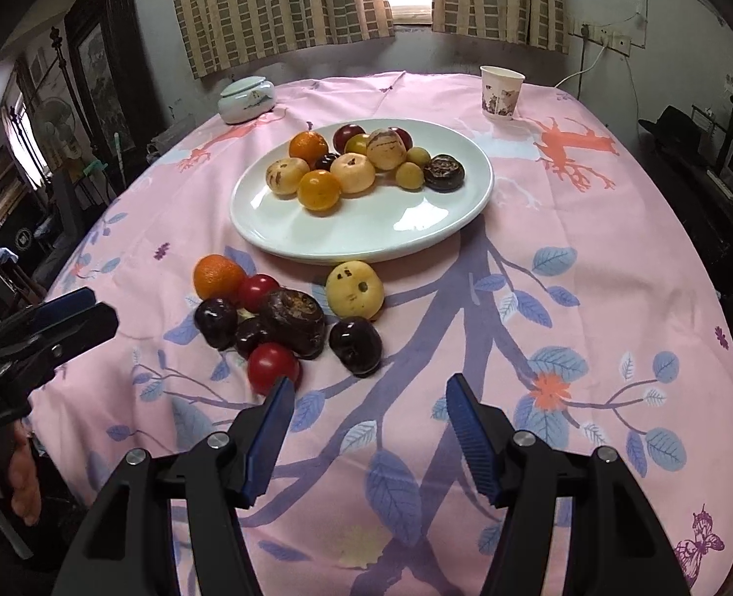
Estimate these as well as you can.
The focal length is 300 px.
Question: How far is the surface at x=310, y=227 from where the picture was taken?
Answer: about 26.3 centimeters

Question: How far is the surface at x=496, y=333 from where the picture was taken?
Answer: about 18.5 centimeters

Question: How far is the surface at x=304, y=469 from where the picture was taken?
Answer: about 14.8 centimeters

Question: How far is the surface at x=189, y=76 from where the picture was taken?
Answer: about 102.8 centimeters

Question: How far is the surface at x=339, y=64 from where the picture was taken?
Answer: about 95.1 centimeters

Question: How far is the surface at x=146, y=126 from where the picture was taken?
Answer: about 114.9 centimeters

